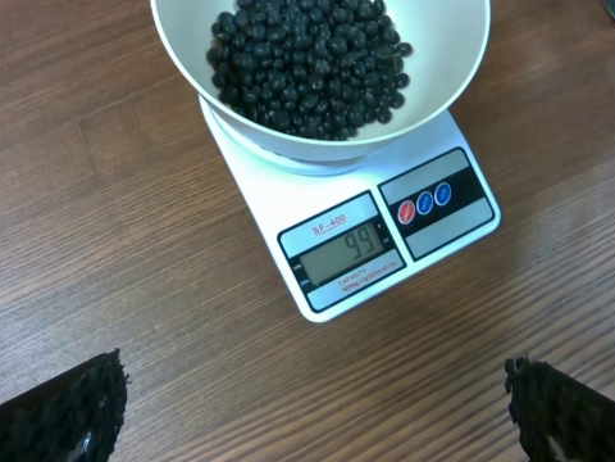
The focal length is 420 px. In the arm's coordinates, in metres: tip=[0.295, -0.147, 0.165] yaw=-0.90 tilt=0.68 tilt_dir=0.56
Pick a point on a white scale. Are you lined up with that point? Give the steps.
White scale: at (361, 220)
Spot straight below the gripper: (300, 343)
Error right in the picture ~ 0.037 m
Error up in the picture ~ 0.076 m
Picture right, in the arm's axes = (cos(yaw), sin(yaw)) = (cos(-0.90), sin(-0.90)) = (0.622, -0.783)
Picture up, in the arm's axes = (-sin(yaw), cos(yaw)) = (0.783, 0.622)
Move = error right * picture right + error up * picture up = 0.037 * (0.622, -0.783) + 0.076 * (0.783, 0.622) = (0.083, 0.018) m
Goal = tip + move = (0.295, -0.147) + (0.083, 0.018) = (0.378, -0.129) m
Length of the move = sqrt(0.083**2 + 0.018**2) = 0.085 m
Lined up (within 0.02 m)? 0.085 >= 0.02, so no
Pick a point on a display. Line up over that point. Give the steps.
Display: at (350, 249)
Spot straight below the gripper: (300, 343)
Error right in the picture ~ 0.030 m
Error up in the picture ~ 0.058 m
Picture right, in the arm's axes = (cos(yaw), sin(yaw)) = (cos(-0.90), sin(-0.90)) = (0.622, -0.783)
Picture up, in the arm's axes = (-sin(yaw), cos(yaw)) = (0.783, 0.622)
Move = error right * picture right + error up * picture up = 0.030 * (0.622, -0.783) + 0.058 * (0.783, 0.622) = (0.064, 0.013) m
Goal = tip + move = (0.295, -0.147) + (0.064, 0.013) = (0.359, -0.134) m
Length of the move = sqrt(0.064**2 + 0.013**2) = 0.065 m
Lined up to begin with (within 0.02 m)? 0.065 >= 0.02, so no
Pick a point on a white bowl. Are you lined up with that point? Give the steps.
White bowl: at (442, 25)
Spot straight below the gripper: (300, 343)
Error right in the picture ~ 0.078 m
Error up in the picture ~ 0.183 m
Picture right, in the arm's axes = (cos(yaw), sin(yaw)) = (cos(-0.90), sin(-0.90)) = (0.622, -0.783)
Picture up, in the arm's axes = (-sin(yaw), cos(yaw)) = (0.783, 0.622)
Move = error right * picture right + error up * picture up = 0.078 * (0.622, -0.783) + 0.183 * (0.783, 0.622) = (0.192, 0.053) m
Goal = tip + move = (0.295, -0.147) + (0.192, 0.053) = (0.487, -0.094) m
Length of the move = sqrt(0.192**2 + 0.053**2) = 0.199 m
Lined up (within 0.02 m)? 0.199 >= 0.02, so no
